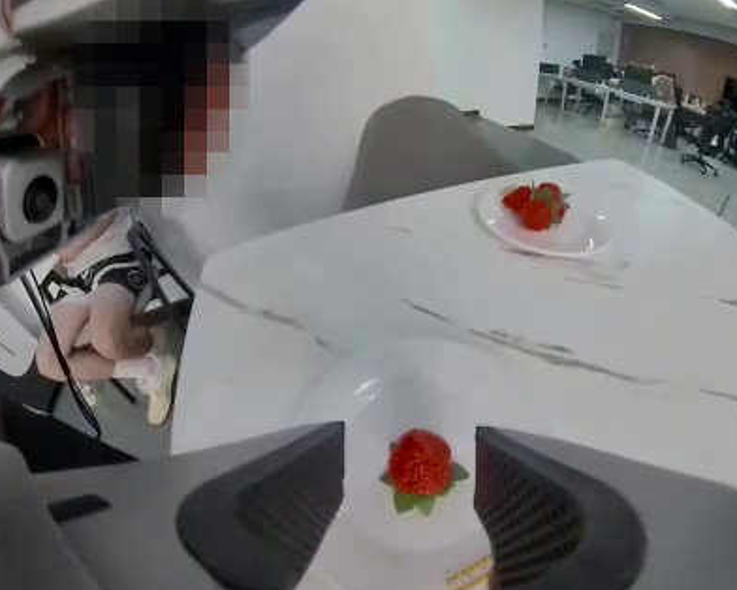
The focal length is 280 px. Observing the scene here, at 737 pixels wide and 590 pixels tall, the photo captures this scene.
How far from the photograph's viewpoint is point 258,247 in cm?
34.0

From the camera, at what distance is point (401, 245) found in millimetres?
290

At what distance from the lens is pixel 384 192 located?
666 mm

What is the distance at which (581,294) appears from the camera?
0.203 meters

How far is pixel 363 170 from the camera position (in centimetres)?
66.1

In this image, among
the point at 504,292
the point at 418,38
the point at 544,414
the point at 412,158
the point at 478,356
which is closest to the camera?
the point at 544,414

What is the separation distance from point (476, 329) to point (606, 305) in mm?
119

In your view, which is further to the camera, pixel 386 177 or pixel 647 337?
pixel 386 177

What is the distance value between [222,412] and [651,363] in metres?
0.319

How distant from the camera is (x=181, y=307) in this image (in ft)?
4.674

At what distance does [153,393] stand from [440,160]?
163.6 centimetres

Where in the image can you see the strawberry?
[418,463]

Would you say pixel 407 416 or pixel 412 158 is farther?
pixel 412 158

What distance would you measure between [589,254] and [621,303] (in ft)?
0.220

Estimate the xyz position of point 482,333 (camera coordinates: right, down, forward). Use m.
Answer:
(0.084, 0.029, 0.199)

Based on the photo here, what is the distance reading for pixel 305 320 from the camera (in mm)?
242

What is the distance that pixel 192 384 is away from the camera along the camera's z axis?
21.6 cm

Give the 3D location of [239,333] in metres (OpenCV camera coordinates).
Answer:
(-0.115, 0.034, 0.246)
